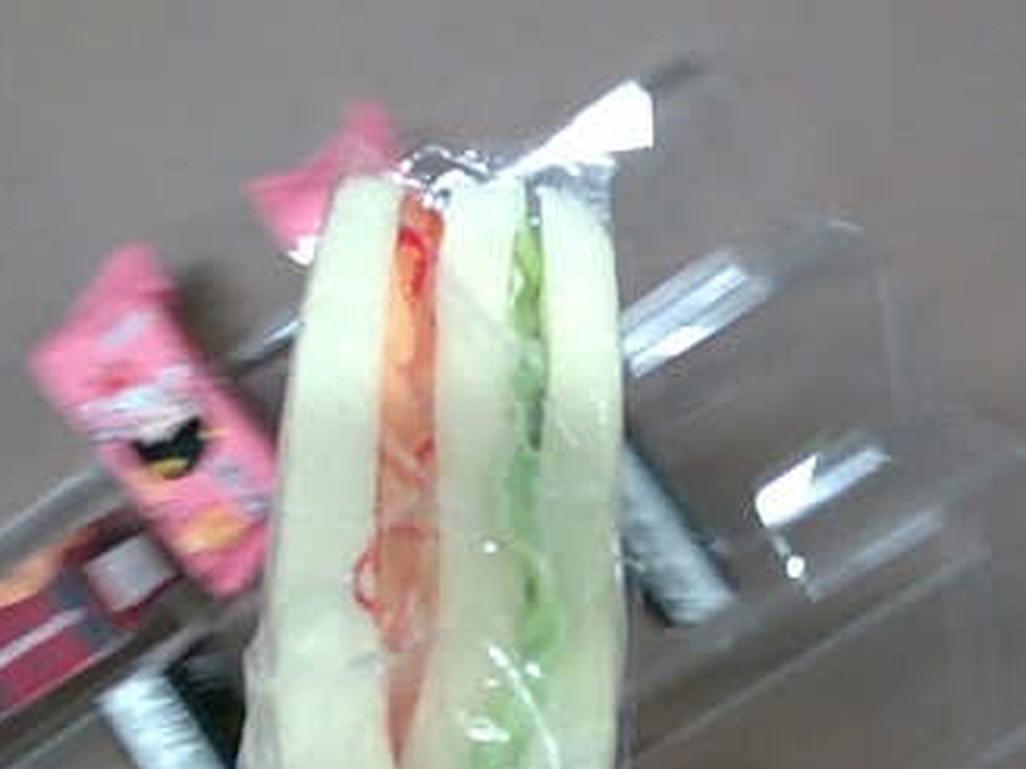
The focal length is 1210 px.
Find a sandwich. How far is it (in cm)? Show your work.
Position in the image: (437, 651)
Edge pixels: (248, 668), (616, 699)
Apparent size = sqrt((616 - 248)^2 + (699 - 668)^2) = 369 px
Real size ≈ 4.8 cm
Distance from the camera = focal length * real size / apparent size = 1210 * 4.8 / 369 = 15.7 cm
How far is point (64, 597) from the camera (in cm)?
40.6
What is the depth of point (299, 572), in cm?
15.8
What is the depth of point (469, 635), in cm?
15.5
